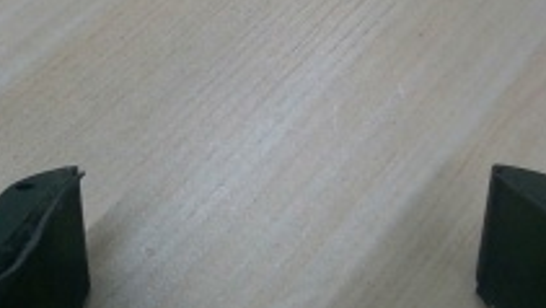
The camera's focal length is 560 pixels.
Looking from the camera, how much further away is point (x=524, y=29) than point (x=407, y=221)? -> Looks like 0.9 inches.
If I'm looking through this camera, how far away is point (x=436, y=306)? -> That's 4.2 inches.
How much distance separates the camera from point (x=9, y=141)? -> Around 4.6 inches.
